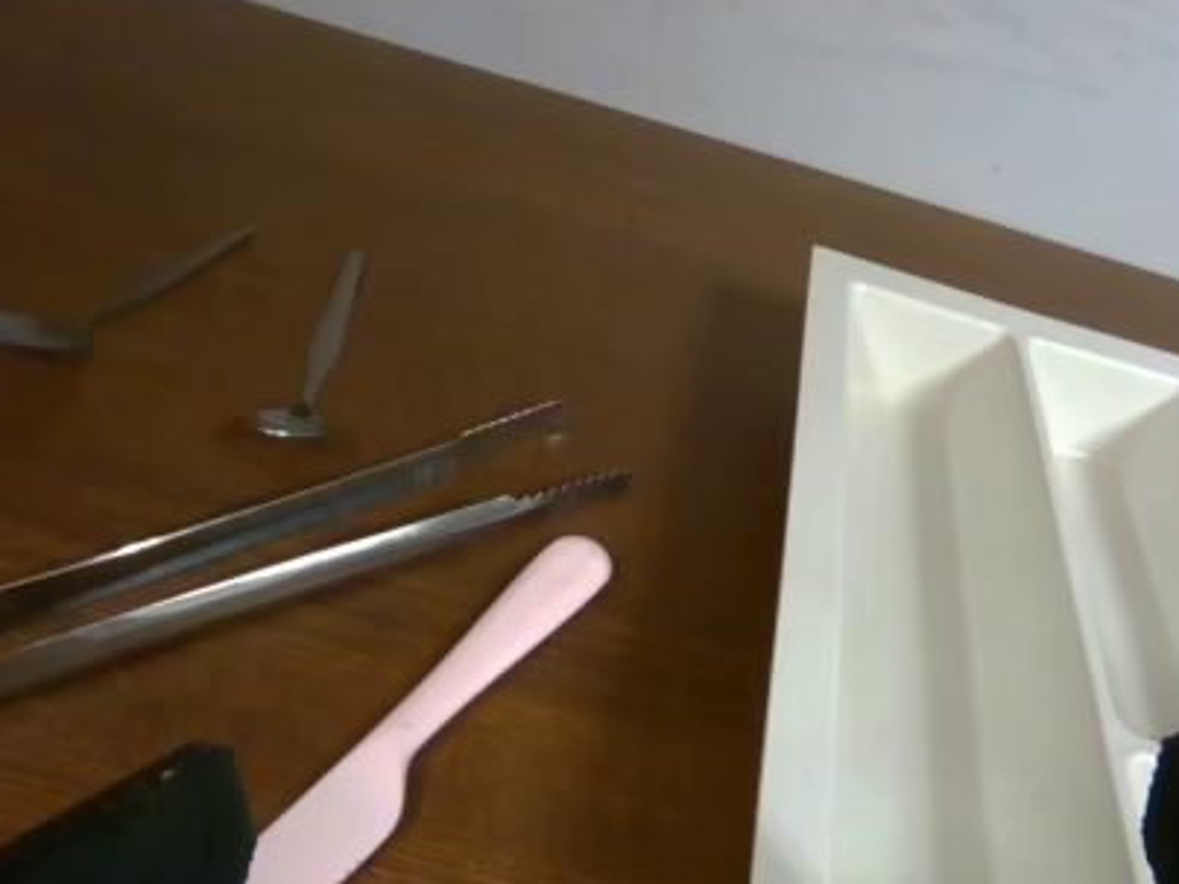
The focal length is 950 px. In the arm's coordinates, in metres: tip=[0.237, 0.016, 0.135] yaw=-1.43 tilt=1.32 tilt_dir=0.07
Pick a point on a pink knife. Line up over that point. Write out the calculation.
Pink knife: at (323, 841)
Spot straight below the gripper: below the image
Offset right in the image ≈ -0.053 m
Offset up in the image ≈ 0.058 m
Image right, in the arm's axes = (cos(yaw), sin(yaw)) = (cos(-1.43), sin(-1.43)) = (0.140, -0.990)
Image up, in the arm's axes = (-sin(yaw), cos(yaw)) = (0.990, 0.140)
Move = offset right * image right + offset up * image up = -0.053 * (0.140, -0.990) + 0.058 * (0.990, 0.140) = (0.050, 0.061) m
Goal = tip + move = (0.237, 0.016) + (0.050, 0.061) = (0.287, 0.077) m
Length of the move = sqrt(0.050^2 + 0.061^2) = 0.079 m
Lined up to begin with (within 0.02 m)? 0.079 >= 0.02, so no
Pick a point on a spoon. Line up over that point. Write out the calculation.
Spoon: at (48, 335)
Spot straight below the gripper: below the image
Offset right in the image ≈ -0.195 m
Offset up in the image ≈ 0.222 m
Image right, in the arm's axes = (cos(yaw), sin(yaw)) = (cos(-1.43), sin(-1.43)) = (0.140, -0.990)
Image up, in the arm's axes = (-sin(yaw), cos(yaw)) = (0.990, 0.140)
Move = offset right * image right + offset up * image up = -0.195 * (0.140, -0.990) + 0.222 * (0.990, 0.140) = (0.192, 0.224) m
Goal = tip + move = (0.237, 0.016) + (0.192, 0.224) = (0.429, 0.240) m
Length of the move = sqrt(0.192^2 + 0.224^2) = 0.295 m
Lined up to begin with (within 0.02 m)? 0.295 >= 0.02, so no
